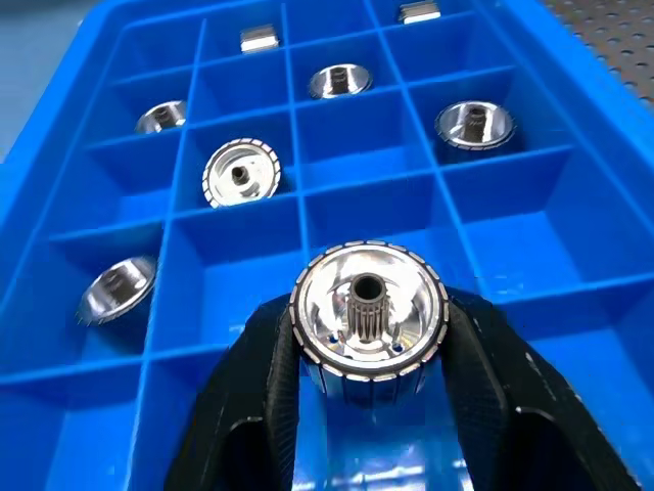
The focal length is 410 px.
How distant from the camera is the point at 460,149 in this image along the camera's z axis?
0.168 meters

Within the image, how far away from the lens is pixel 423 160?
0.523 ft

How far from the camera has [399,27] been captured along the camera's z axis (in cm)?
19.8

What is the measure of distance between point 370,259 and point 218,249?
0.085m

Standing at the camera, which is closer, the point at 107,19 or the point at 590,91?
the point at 590,91

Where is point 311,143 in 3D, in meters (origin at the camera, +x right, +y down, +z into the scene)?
(-0.009, -0.050, 0.192)

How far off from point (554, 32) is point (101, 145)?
0.654 ft

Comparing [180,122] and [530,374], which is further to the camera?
[180,122]

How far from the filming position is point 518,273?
156mm

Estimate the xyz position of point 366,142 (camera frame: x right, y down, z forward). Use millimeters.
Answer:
(18, -51, 195)

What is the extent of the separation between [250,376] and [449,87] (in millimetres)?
157

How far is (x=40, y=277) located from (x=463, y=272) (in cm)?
14.5

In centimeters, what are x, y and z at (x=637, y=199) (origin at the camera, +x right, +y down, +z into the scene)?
(9.1, -1.4, 11.8)

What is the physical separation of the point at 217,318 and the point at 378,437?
7.7 centimetres

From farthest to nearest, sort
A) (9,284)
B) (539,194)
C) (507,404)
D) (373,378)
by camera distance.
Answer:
(539,194)
(9,284)
(373,378)
(507,404)

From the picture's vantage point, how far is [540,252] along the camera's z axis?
160 mm

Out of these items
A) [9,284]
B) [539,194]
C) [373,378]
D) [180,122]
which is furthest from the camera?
[180,122]

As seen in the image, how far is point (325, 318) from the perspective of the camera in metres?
0.096

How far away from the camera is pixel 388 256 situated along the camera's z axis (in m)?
0.102

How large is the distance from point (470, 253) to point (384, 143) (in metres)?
0.091

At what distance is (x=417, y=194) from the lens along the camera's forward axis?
6.05 inches

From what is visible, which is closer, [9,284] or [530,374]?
[530,374]

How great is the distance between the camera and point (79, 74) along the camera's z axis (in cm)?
18.9
